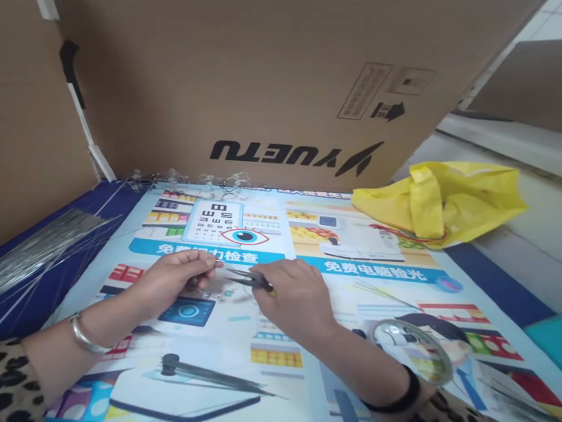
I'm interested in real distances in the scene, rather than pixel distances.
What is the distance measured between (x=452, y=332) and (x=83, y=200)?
2.128ft

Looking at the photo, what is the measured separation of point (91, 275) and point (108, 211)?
0.184 m

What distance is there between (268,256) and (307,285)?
0.148 m

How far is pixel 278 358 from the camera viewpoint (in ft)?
0.883

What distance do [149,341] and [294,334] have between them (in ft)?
0.513

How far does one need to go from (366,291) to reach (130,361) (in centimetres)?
33.0

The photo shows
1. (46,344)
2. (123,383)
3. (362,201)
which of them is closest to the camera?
(46,344)

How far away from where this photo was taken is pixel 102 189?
464mm

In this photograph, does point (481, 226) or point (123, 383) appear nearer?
point (123, 383)

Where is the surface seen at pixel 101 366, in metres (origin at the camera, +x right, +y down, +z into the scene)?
(-0.175, 0.205, 0.202)

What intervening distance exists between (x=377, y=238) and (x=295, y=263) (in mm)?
277

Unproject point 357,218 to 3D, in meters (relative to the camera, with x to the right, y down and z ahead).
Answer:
(0.156, 0.023, 0.579)

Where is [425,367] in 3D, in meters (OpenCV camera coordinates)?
(0.156, 0.233, 0.313)

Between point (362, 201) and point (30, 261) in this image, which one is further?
point (362, 201)

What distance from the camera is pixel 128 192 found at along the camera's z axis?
0.482 m

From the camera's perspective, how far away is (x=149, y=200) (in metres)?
0.462

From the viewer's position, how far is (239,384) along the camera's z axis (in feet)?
0.769

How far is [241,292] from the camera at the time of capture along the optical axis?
13.16 inches

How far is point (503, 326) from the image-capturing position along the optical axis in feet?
1.326

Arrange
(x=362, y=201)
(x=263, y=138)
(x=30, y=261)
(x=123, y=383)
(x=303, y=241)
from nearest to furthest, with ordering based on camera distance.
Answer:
(x=123, y=383) → (x=30, y=261) → (x=303, y=241) → (x=263, y=138) → (x=362, y=201)

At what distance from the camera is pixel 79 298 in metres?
0.252

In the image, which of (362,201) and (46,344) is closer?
(46,344)

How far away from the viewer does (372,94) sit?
0.490 meters
